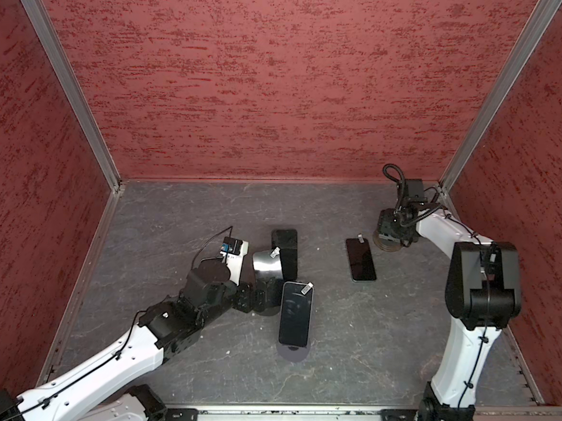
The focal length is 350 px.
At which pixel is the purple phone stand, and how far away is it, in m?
(294, 353), 0.860 m
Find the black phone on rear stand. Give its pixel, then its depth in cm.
(287, 240), 93.8 cm
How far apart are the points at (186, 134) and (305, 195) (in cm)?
44.3
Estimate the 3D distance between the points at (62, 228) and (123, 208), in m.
0.221
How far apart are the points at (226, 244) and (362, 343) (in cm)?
47.4
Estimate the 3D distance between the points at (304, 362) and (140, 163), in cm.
84.4
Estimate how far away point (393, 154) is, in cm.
117.5
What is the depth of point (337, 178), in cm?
126.3
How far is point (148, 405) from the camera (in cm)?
65.4
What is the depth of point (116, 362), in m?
0.490
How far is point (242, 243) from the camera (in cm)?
68.9
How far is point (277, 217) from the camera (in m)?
1.134
